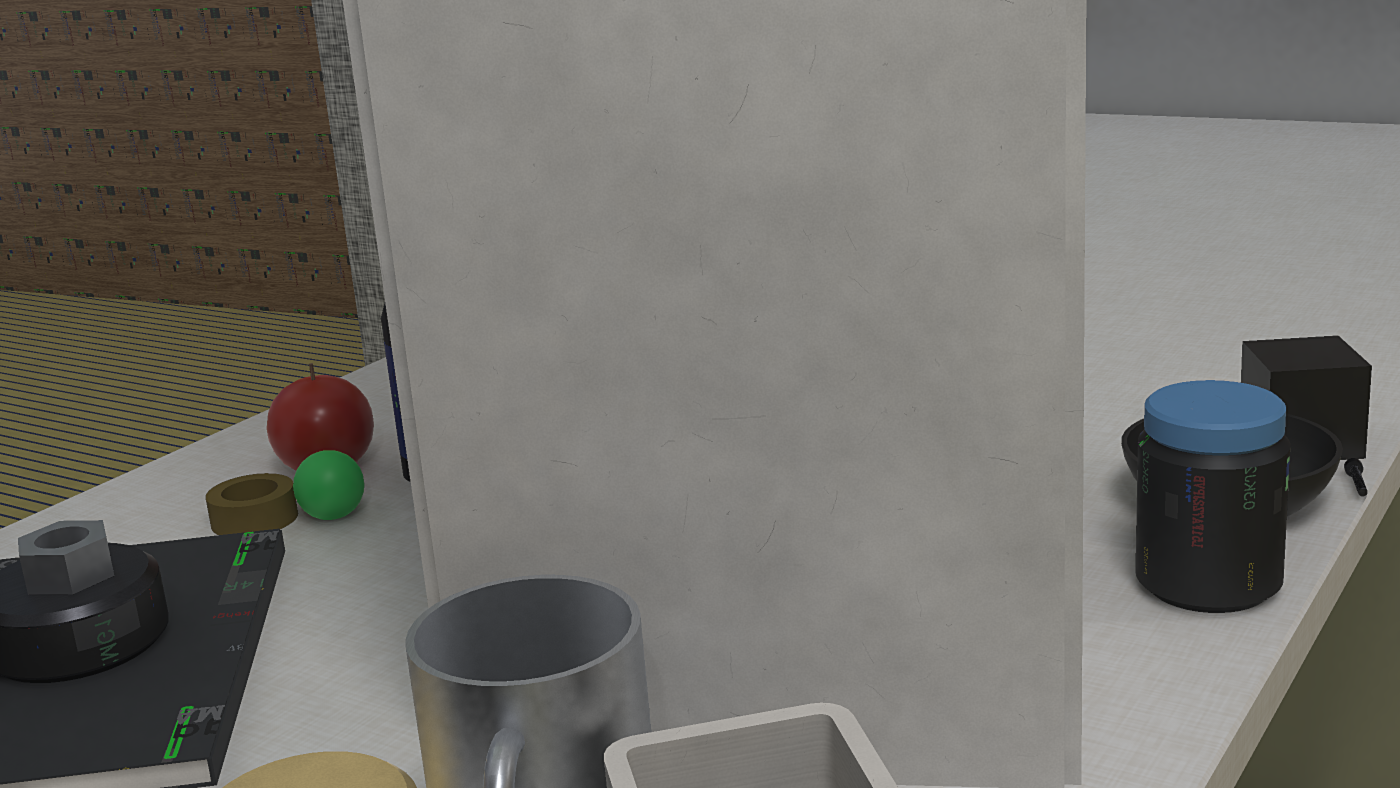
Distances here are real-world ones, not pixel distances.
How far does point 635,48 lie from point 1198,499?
347mm

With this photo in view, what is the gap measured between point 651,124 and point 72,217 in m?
4.668

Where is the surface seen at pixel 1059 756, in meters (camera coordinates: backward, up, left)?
(-0.643, -0.140, -0.139)

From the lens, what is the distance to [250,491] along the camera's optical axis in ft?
3.187

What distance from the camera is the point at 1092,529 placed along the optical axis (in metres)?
0.868

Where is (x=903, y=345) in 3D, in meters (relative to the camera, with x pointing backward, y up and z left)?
(-0.596, 0.017, -0.073)

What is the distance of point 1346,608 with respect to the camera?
1.949 metres

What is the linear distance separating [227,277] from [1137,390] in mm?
3974

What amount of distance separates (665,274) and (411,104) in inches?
4.30

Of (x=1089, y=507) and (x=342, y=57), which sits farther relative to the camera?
(x=342, y=57)

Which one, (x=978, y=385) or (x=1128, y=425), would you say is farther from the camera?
(x=1128, y=425)

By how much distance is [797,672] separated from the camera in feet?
2.129

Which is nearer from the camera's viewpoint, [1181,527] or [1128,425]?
[1181,527]

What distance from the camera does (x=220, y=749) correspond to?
2.324 feet

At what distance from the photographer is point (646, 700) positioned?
0.583 metres

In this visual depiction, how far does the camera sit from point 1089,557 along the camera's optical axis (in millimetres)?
837

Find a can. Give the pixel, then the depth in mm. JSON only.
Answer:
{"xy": [81, 621], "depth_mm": 752}

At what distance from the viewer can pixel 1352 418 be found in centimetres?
92.1

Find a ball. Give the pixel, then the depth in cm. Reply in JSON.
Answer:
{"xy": [328, 485], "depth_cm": 93.0}
